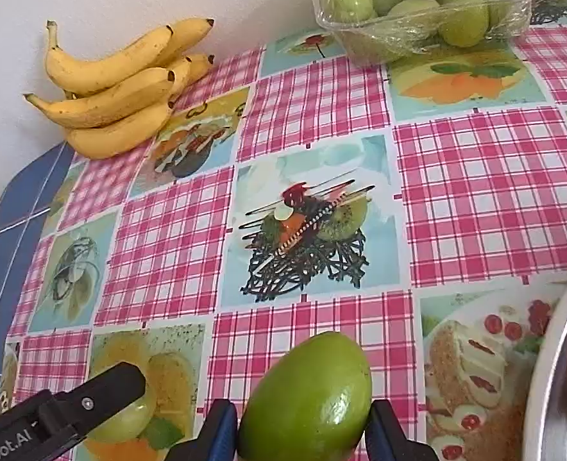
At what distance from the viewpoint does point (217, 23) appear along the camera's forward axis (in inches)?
16.13

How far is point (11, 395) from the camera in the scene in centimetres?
30.7

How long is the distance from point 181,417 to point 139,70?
1.134 ft

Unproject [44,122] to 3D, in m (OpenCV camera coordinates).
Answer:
(-0.384, -0.193, 0.543)

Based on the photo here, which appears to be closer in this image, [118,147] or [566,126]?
[566,126]

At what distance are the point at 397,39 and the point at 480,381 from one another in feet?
0.83

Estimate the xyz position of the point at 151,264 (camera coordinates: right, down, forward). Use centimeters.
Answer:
(-10.4, 2.4, 29.9)

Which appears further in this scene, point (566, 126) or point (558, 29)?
point (558, 29)

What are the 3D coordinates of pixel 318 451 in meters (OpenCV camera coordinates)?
(0.009, 0.060, 0.095)

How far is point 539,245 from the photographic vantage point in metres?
0.18

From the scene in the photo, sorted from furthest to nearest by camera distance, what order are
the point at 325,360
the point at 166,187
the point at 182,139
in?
the point at 182,139
the point at 166,187
the point at 325,360

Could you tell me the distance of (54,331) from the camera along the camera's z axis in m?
0.31

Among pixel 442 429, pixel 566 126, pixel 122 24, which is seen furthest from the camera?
pixel 122 24

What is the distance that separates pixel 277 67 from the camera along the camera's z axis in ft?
1.26

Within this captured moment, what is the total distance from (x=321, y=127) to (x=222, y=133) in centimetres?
9.7

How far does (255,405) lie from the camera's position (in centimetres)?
10.6

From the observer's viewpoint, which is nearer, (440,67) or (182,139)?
(440,67)

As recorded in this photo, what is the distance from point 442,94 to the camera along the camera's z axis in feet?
0.87

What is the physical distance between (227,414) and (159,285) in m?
0.20

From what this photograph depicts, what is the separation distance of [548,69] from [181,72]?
0.35 m

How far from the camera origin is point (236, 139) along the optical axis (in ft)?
1.09

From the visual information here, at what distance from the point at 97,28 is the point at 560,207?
507 millimetres

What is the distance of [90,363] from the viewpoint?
274 mm
